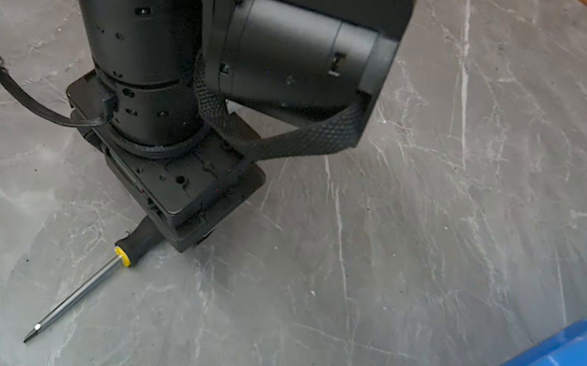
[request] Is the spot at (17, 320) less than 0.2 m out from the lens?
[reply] No.
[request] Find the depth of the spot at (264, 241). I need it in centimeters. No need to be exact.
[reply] The depth is 35 cm.
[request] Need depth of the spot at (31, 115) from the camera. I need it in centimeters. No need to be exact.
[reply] 34 cm or so.
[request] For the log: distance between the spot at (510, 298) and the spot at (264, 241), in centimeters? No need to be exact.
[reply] Best guess: 17 cm.
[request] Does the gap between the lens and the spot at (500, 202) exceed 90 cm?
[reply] No.
